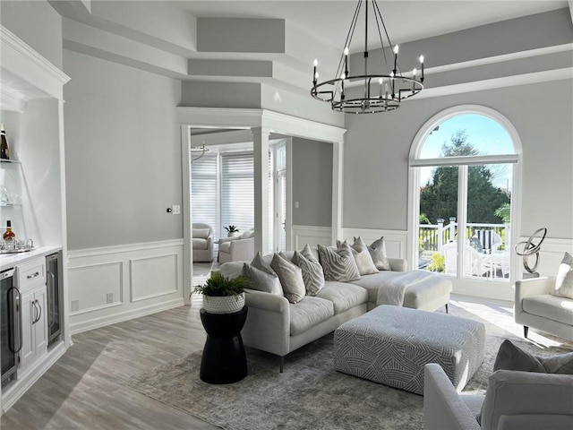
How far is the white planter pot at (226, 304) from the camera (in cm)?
330.5
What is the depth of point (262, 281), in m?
3.79
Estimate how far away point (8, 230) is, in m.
3.52
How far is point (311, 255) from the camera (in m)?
4.71
